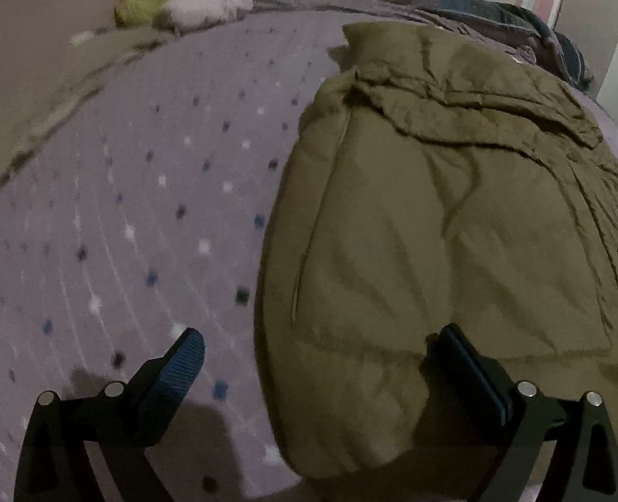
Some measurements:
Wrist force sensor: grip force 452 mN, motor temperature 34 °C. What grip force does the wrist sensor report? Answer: 452 mN
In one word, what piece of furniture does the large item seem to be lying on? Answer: Bed
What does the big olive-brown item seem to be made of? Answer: Soft padded fabric
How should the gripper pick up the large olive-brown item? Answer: Pinch a fold and lift slowly
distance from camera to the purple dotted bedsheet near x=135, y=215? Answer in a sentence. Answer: The z-distance from the camera to the purple dotted bedsheet near x=135, y=215 is 20.2 centimeters.
